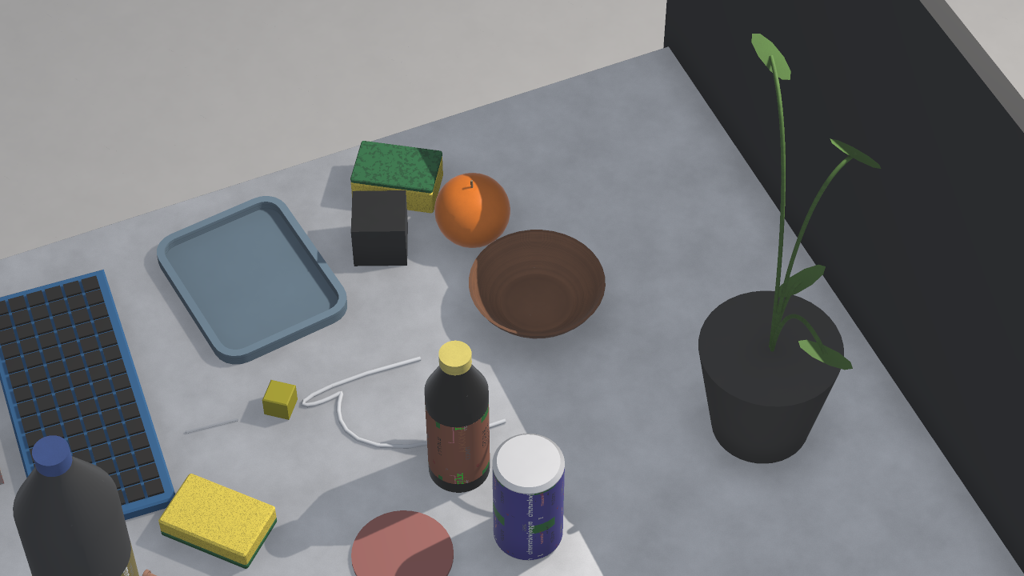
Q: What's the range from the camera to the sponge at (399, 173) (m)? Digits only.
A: 2.37
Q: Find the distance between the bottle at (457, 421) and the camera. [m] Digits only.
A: 2.07
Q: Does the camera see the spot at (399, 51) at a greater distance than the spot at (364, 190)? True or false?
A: True
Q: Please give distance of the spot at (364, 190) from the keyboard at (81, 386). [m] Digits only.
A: 0.37
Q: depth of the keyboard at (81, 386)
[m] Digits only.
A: 2.22
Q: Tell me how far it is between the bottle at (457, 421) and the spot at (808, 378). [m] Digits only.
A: 0.33
